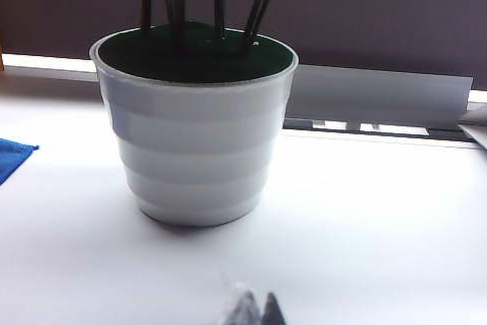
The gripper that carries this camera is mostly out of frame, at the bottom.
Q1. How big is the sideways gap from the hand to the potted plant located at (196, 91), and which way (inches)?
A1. left: 2.5

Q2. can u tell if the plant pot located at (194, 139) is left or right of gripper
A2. left

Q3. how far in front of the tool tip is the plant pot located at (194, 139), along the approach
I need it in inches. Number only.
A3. 8.4

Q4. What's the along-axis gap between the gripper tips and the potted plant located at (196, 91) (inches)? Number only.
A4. 8.3

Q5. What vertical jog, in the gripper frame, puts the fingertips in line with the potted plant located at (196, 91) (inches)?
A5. down: 1.8

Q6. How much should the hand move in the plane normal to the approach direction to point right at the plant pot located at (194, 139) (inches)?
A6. left: 2.7 / down: 3.3

